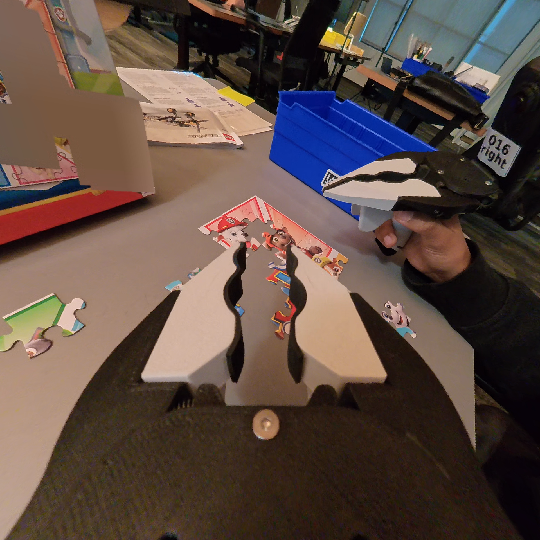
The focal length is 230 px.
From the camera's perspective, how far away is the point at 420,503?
4.0 cm

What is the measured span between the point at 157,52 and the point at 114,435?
4076 millimetres

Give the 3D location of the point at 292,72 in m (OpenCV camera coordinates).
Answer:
(0.198, -1.698, 1.952)

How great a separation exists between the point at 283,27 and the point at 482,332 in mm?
3092

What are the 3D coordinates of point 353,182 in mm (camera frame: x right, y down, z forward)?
(78, -81, 211)

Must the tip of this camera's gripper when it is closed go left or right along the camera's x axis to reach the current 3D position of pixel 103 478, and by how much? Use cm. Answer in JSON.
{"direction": "left", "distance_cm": 3.1}

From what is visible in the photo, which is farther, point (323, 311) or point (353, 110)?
point (353, 110)

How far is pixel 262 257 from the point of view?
0.268 metres

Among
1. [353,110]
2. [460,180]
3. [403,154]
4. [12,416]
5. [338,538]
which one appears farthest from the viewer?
[353,110]

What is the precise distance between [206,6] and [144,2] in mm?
1978

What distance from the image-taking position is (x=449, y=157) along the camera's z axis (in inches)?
9.24

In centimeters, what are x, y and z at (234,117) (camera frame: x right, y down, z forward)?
(-7.7, -33.3, 49.6)

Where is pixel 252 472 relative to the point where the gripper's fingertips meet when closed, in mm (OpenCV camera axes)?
(-3, 53, -109)

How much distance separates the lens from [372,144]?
1.573 feet

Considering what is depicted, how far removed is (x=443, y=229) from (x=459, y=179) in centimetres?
4.8

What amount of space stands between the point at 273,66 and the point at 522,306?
2.616 metres

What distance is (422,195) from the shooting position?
203 millimetres

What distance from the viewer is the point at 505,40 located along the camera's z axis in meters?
4.280

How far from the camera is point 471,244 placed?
27.3 cm

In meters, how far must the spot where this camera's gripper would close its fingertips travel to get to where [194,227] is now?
0.146

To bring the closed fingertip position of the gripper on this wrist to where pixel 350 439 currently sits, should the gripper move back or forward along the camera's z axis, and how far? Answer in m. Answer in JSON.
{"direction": "back", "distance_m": 0.105}

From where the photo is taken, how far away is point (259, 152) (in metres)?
0.432

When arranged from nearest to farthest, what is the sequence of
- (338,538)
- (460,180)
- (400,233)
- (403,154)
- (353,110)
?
(338,538) → (460,180) → (403,154) → (400,233) → (353,110)

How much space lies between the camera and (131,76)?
464mm

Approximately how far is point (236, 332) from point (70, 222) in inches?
9.50

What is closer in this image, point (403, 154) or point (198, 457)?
point (198, 457)

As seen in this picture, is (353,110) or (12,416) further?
(353,110)
